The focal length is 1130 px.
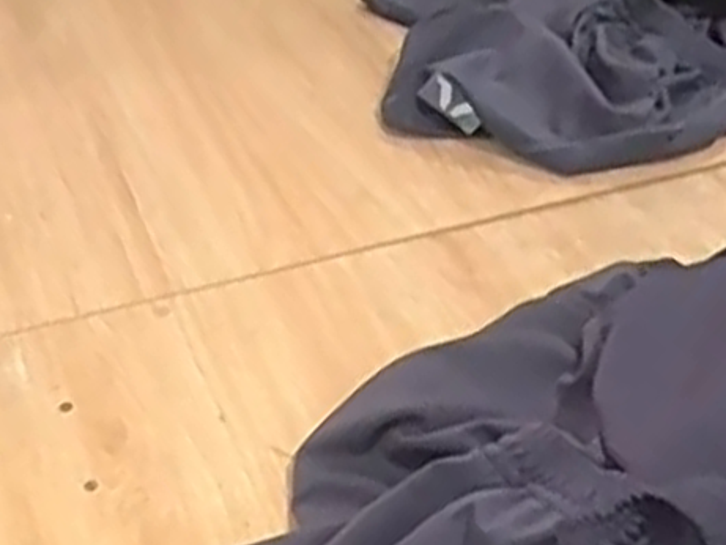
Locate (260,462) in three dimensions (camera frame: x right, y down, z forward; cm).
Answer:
(-6.0, 11.0, 65.9)

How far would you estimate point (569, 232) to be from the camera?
833 millimetres

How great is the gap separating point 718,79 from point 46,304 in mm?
576

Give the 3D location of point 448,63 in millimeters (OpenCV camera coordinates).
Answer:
(70, -175, 963)

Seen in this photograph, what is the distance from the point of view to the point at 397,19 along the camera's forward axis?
108.7 centimetres

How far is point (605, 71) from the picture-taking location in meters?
0.954

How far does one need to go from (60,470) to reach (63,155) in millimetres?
330

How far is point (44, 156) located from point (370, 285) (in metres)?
0.297

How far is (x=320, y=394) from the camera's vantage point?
2.262ft

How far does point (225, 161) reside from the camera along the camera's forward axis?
896mm

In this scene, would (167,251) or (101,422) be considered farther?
(167,251)

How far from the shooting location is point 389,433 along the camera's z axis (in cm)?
65.7

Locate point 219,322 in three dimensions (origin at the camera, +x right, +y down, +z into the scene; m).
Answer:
(-0.095, 0.033, 0.750)

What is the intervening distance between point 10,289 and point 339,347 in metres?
0.234

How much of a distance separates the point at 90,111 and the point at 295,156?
190 millimetres

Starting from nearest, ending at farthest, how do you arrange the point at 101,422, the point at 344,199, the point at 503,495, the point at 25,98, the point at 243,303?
the point at 503,495 → the point at 101,422 → the point at 243,303 → the point at 344,199 → the point at 25,98

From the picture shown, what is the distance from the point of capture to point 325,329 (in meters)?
0.741

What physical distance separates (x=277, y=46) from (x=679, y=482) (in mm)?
635

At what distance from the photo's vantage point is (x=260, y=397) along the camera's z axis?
69.6 cm

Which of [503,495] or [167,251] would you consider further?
[167,251]

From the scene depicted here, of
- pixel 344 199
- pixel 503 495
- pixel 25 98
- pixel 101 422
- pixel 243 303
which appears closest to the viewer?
pixel 503 495

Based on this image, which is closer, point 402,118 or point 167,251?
point 167,251

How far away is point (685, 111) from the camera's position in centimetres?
92.4
